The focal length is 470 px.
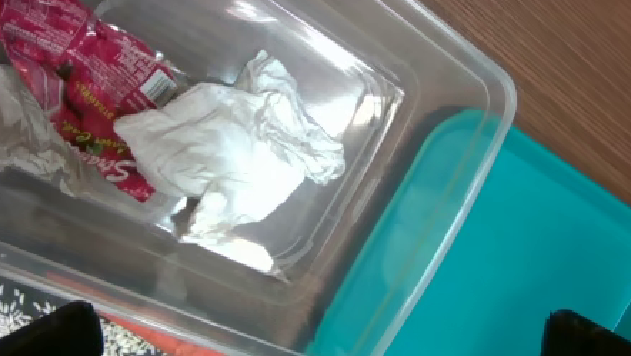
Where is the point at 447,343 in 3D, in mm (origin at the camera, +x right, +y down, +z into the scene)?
(110, 138, 388)

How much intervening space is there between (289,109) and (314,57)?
0.05 m

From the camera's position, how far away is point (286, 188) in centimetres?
28.9

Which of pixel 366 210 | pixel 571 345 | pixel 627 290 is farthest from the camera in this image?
pixel 627 290

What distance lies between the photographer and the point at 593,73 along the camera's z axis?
1.234ft

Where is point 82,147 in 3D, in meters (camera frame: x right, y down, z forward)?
(-0.125, -0.016, 0.249)

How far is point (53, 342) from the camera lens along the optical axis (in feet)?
0.27

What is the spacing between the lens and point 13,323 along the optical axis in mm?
286

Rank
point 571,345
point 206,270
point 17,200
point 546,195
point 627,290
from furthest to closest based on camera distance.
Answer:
point 627,290, point 546,195, point 206,270, point 17,200, point 571,345

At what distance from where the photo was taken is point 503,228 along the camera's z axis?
1.244 feet

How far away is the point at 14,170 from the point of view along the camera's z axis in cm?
26.3

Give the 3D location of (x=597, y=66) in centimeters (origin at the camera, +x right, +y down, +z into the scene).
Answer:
(23.4, -9.3, 37.6)

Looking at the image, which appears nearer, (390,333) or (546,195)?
(390,333)

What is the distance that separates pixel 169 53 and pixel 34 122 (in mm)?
83

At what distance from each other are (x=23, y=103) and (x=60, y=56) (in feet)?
0.10

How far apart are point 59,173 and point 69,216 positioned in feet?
0.12

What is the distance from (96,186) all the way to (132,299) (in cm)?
7.6

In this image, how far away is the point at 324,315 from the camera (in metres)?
0.35

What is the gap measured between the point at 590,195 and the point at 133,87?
1.205 ft

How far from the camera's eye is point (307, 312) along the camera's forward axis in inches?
13.59

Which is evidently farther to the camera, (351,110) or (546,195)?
(546,195)

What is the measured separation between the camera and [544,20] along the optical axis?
1.156ft

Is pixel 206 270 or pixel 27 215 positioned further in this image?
pixel 206 270
